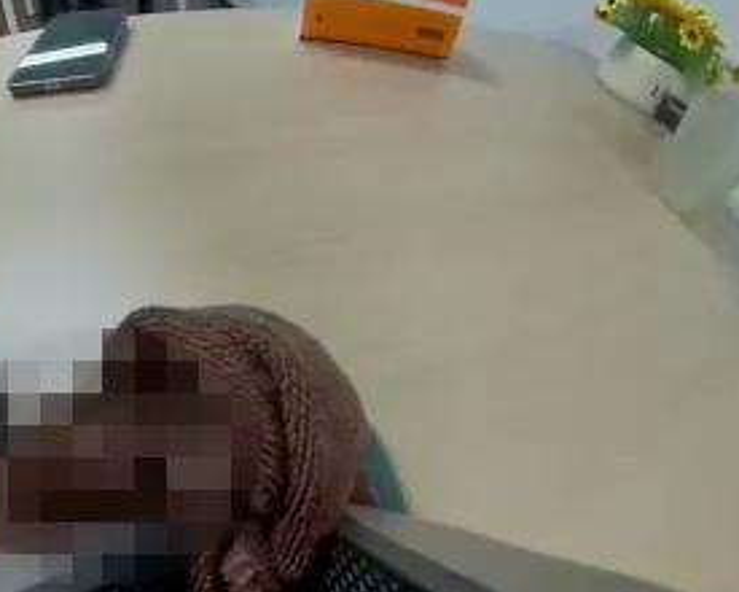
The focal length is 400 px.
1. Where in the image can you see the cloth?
column 251, row 515
